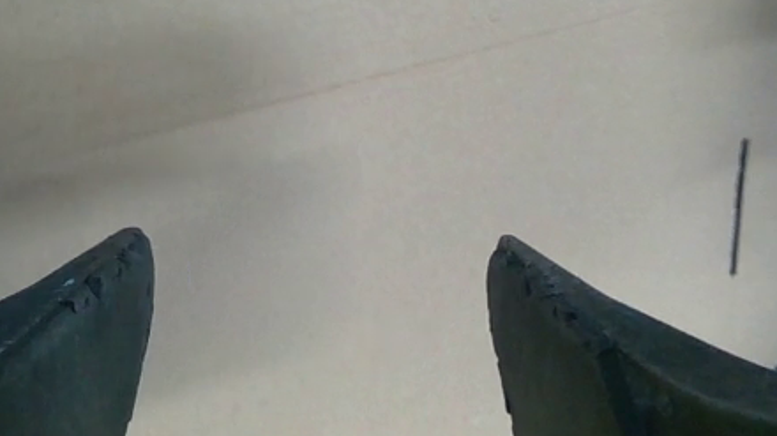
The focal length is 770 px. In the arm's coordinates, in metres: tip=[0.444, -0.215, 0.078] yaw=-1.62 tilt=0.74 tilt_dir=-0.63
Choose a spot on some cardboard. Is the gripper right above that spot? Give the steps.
Cardboard: pixel (334, 60)
Where the gripper would land: (220, 166)
Offset right in the image ≈ 0.032 m
Offset up in the image ≈ 0.026 m
Image right, in the arm's axes = (cos(yaw), sin(yaw)) = (cos(-1.62), sin(-1.62)) = (-0.049, -0.999)
Image up, in the arm's axes = (-sin(yaw), cos(yaw)) = (0.999, -0.049)
Move = offset right · image right + offset up · image up = 0.032 · (-0.049, -0.999) + 0.026 · (0.999, -0.049) = (0.024, -0.033) m
Target = tip + move = (0.444, -0.215) + (0.024, -0.033) = (0.468, -0.248) m
Length of the move = √(0.024² + (-0.033)²) = 0.041 m
Lined up (within 0.02 m)? 0.041 ≥ 0.02, so no
